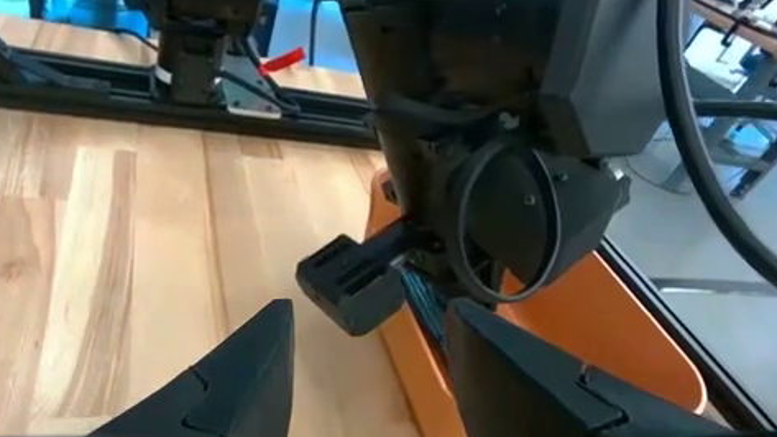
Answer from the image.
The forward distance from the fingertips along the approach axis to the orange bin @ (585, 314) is 8.2 inches.
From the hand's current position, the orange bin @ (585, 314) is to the right.
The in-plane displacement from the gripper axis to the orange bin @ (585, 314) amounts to 5.9 inches right and 4.4 inches down.
